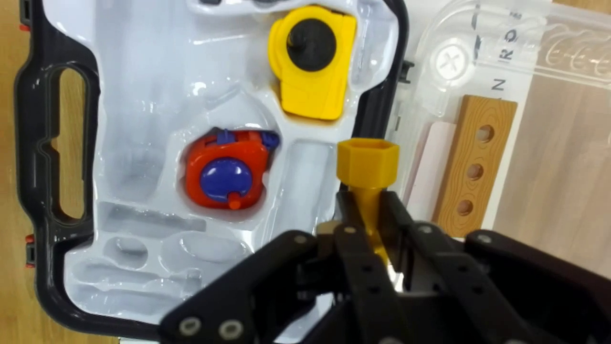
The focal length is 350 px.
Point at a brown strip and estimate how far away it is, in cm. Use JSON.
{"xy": [480, 153], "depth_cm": 26.4}
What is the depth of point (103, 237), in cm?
24.1
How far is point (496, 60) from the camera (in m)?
0.259
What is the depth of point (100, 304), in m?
0.259
